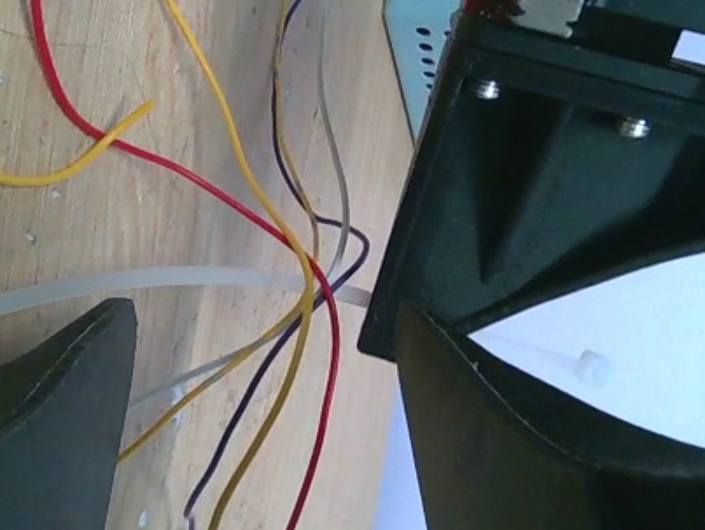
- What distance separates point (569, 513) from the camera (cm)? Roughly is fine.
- 7 cm
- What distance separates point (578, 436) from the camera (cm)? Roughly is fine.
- 8 cm
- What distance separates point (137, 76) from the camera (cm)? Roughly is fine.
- 17 cm
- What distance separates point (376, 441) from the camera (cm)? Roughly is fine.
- 58 cm
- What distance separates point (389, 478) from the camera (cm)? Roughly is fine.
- 70 cm
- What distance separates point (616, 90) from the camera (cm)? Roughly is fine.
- 13 cm
